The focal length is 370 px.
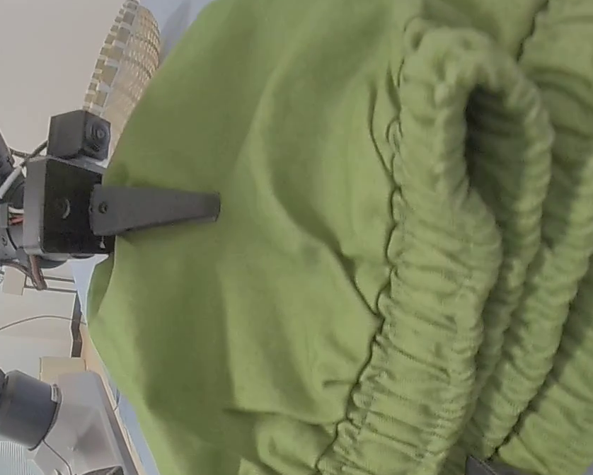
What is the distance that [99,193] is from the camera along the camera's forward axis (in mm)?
183

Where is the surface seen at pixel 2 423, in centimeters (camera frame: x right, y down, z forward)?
(-32.9, 19.5, 30.0)

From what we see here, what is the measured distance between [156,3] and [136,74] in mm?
467

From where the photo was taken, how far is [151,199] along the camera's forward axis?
17.3 centimetres

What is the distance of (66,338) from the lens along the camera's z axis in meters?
3.149

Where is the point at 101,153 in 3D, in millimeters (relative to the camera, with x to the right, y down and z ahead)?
(-126, -57, 221)

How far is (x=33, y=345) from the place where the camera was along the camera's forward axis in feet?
9.600

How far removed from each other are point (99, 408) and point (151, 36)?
48.3cm

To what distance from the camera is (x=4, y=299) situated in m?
2.690

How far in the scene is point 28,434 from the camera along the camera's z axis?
1.032 ft

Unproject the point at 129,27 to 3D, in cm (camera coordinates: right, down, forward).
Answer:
(-21.3, -28.0, 42.5)

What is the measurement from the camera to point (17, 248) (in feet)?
0.669

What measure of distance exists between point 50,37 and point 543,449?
3206mm

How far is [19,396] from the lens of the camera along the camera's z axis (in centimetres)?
32.1

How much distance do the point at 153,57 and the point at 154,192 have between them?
39.3 cm

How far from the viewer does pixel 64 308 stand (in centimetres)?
315.5
